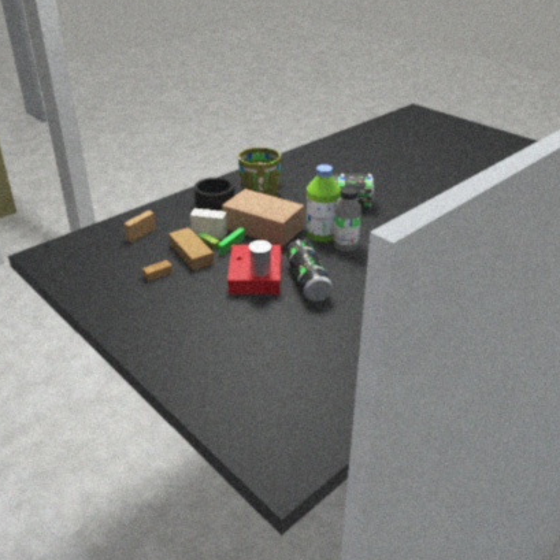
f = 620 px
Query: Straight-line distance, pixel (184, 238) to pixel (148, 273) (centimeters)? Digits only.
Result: 12.0
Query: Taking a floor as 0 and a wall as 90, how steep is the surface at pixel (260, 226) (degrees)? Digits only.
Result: 90
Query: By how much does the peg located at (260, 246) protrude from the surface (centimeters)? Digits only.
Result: 5.2
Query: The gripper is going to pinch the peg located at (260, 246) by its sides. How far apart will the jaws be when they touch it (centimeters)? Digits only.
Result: 3.8
